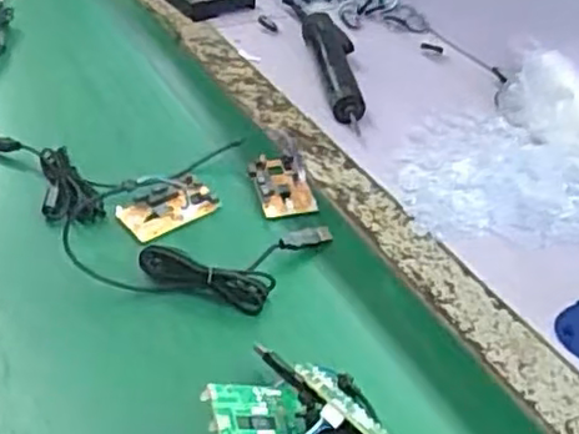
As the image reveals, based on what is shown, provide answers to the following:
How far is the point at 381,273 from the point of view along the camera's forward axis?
0.60 metres

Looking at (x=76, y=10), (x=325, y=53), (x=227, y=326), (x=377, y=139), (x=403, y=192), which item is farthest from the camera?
(x=76, y=10)

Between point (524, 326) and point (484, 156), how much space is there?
20.5 centimetres

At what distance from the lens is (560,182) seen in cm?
69.0

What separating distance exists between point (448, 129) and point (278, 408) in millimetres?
418

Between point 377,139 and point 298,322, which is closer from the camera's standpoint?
point 298,322

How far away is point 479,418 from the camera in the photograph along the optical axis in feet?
1.62

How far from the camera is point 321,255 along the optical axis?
24.43 inches

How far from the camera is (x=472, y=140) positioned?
0.78m

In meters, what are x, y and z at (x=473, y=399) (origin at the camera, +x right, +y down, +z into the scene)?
(0.117, 0.116, 0.508)

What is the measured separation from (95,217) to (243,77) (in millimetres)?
282

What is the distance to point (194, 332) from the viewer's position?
0.55 m

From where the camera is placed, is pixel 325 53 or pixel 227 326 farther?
pixel 325 53

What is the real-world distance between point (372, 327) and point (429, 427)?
9.0 centimetres

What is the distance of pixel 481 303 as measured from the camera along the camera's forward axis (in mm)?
584

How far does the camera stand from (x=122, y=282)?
1.942 ft

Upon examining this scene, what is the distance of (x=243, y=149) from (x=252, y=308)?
0.20 meters

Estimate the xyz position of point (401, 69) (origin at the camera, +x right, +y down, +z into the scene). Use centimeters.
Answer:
(13.0, -17.3, 90.1)

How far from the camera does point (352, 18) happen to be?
1.01m

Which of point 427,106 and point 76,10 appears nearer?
point 427,106

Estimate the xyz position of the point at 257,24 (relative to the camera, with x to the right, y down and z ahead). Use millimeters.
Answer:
(-41, -247, 985)

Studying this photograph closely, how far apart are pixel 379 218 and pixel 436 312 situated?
11.2cm

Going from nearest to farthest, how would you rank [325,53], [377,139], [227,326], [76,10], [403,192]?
[227,326] → [403,192] → [377,139] → [325,53] → [76,10]
